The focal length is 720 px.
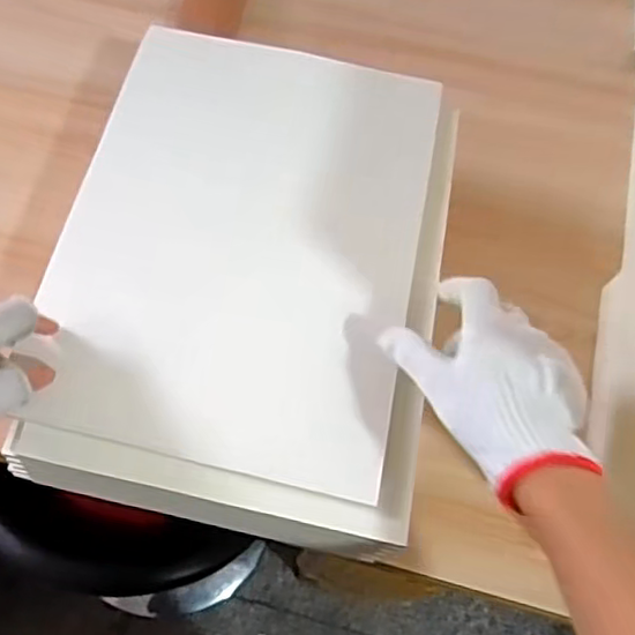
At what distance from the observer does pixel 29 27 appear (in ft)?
2.421

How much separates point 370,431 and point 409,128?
0.264 metres

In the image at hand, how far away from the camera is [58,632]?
1198 mm

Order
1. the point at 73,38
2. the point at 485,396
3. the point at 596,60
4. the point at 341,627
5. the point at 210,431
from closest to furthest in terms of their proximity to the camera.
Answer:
the point at 485,396
the point at 210,431
the point at 73,38
the point at 596,60
the point at 341,627

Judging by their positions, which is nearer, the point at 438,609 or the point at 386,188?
the point at 386,188

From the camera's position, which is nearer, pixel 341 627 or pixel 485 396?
pixel 485 396

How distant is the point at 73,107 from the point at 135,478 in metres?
0.406

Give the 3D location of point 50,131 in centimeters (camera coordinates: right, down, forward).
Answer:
(-26.3, -18.3, 68.9)

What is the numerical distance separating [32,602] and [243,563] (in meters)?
0.378

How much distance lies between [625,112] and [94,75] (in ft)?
1.787

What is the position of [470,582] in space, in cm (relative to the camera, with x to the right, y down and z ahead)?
(10.6, 18.6, 51.5)

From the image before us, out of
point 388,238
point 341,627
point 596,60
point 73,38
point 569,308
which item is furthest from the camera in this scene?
point 341,627

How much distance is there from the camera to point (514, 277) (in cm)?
67.1

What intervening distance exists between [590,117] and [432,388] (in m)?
0.471

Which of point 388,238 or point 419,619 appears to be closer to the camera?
point 388,238

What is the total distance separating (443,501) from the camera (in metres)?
0.550

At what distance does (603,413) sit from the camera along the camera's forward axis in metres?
0.600

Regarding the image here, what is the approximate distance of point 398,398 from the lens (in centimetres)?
50.3

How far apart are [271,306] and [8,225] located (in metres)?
0.271

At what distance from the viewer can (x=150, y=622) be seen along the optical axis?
1230mm

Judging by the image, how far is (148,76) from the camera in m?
0.599

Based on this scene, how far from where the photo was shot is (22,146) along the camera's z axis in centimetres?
68.4

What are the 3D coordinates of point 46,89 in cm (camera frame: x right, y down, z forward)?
(-27.9, -23.5, 72.3)
